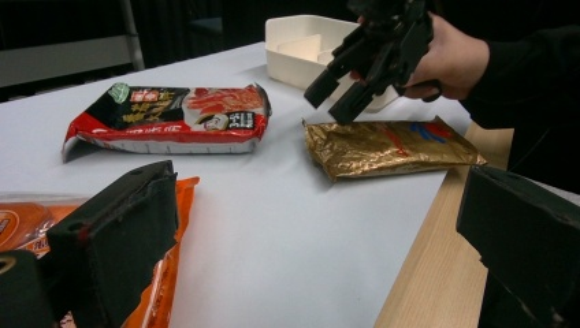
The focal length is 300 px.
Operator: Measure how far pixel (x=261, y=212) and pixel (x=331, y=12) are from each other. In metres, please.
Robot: 0.995 m
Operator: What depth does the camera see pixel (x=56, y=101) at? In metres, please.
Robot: 0.389 m
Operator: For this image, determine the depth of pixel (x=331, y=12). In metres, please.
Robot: 1.041 m
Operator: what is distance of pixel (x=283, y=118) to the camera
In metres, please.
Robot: 0.396 m
